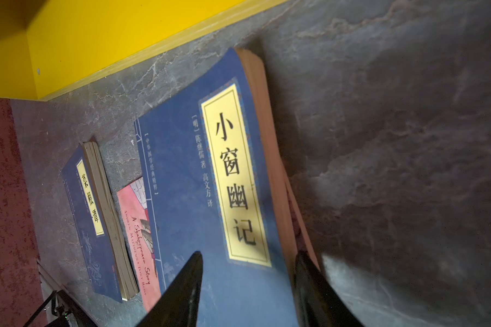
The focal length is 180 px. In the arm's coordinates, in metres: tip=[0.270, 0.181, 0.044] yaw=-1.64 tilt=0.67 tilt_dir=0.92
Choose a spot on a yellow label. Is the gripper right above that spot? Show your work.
Yellow label: pixel (246, 237)
Where the gripper would land: (251, 255)
Gap right in the picture ≈ -0.004 m
Gap up in the picture ≈ 0.009 m
Picture right, in the arm's axes = (cos(yaw), sin(yaw)) = (cos(-1.64), sin(-1.64)) = (-0.069, -0.998)
Picture up, in the arm's axes = (-sin(yaw), cos(yaw)) = (0.998, -0.069)
Move = gap right × picture right + gap up × picture up = -0.004 × (-0.069, -0.998) + 0.009 × (0.998, -0.069) = (0.009, 0.003) m
Target = tip + move = (0.270, 0.181) + (0.009, 0.003) = (0.279, 0.184) m
Length of the move = √(0.009² + 0.003²) = 0.009 m
Lined up (within 0.02 m)? 0.009 < 0.02, so yes
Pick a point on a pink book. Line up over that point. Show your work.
Pink book: pixel (131, 194)
Where the gripper would land: (251, 255)
Gap right in the picture ≈ -0.154 m
Gap up in the picture ≈ 0.003 m
Picture right, in the arm's axes = (cos(yaw), sin(yaw)) = (cos(-1.64), sin(-1.64)) = (-0.069, -0.998)
Picture up, in the arm's axes = (-sin(yaw), cos(yaw)) = (0.998, -0.069)
Move = gap right × picture right + gap up × picture up = -0.154 × (-0.069, -0.998) + 0.003 × (0.998, -0.069) = (0.014, 0.153) m
Target = tip + move = (0.270, 0.181) + (0.014, 0.153) = (0.284, 0.334) m
Length of the move = √(0.014² + 0.153²) = 0.154 m
Already lined up (within 0.02 m)? 0.154 ≥ 0.02, so no
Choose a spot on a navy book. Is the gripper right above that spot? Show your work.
Navy book: pixel (93, 234)
Where the gripper would land: (251, 255)
Gap right in the picture ≈ -0.250 m
Gap up in the picture ≈ -0.062 m, ignoring height (the point only appears above the landing spot because of the viewpoint)
Picture right, in the arm's axes = (cos(yaw), sin(yaw)) = (cos(-1.64), sin(-1.64)) = (-0.069, -0.998)
Picture up, in the arm's axes = (-sin(yaw), cos(yaw)) = (0.998, -0.069)
Move = gap right × picture right + gap up × picture up = -0.250 × (-0.069, -0.998) + (-0.062) × (0.998, -0.069) = (-0.045, 0.254) m
Target = tip + move = (0.270, 0.181) + (-0.045, 0.254) = (0.225, 0.435) m
Length of the move = √((-0.045)² + 0.254²) = 0.258 m
Lined up (within 0.02 m)? 0.258 ≥ 0.02, so no
